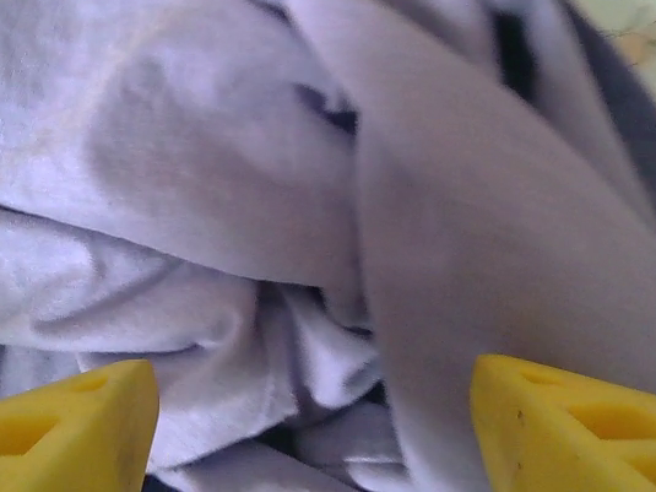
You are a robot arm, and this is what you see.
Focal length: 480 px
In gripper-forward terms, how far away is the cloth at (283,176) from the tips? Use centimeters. 4.7 centimeters.
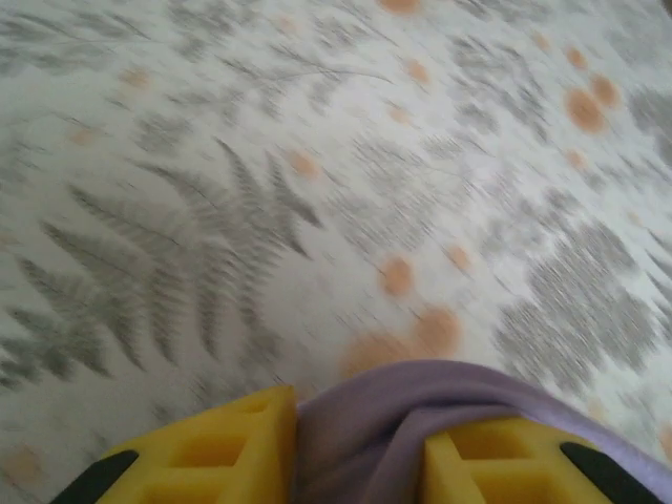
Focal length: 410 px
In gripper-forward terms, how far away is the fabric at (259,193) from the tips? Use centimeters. 13.7 centimeters.
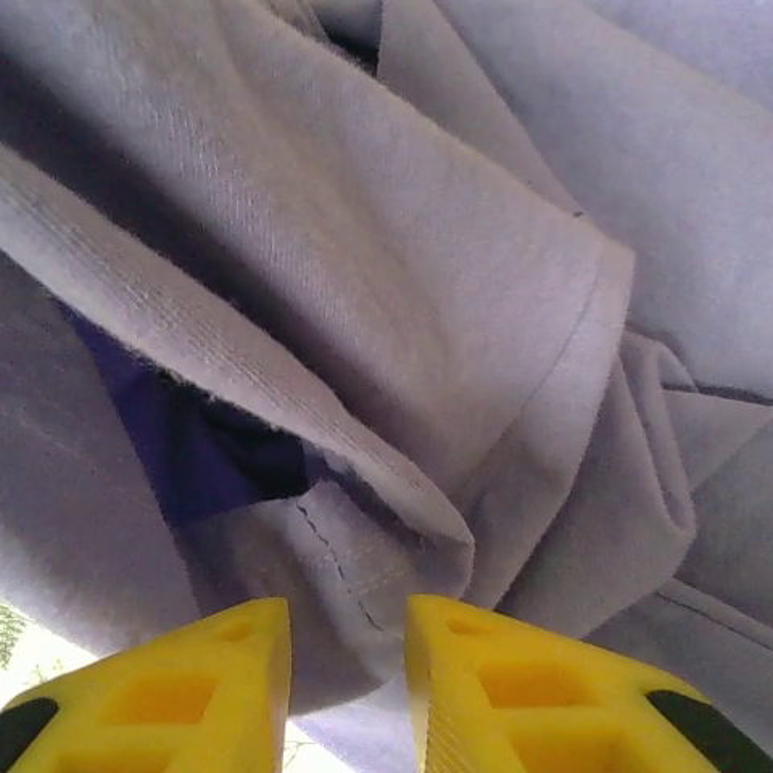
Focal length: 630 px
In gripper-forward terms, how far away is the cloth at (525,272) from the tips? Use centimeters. 4.4 centimeters.
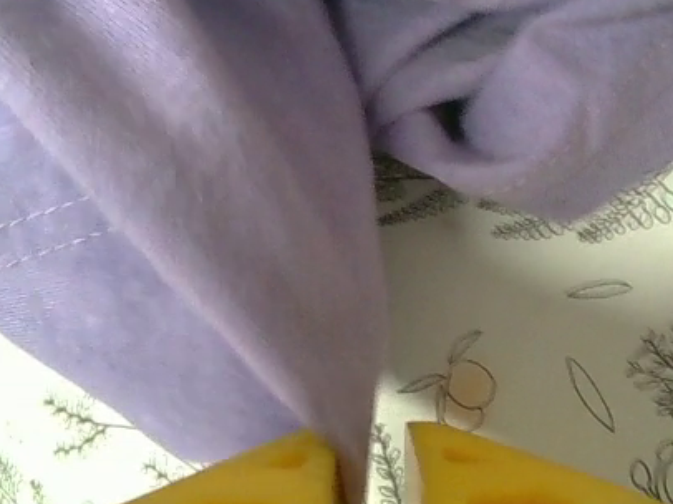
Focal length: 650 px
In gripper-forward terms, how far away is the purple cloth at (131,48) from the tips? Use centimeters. 1.2 centimeters.
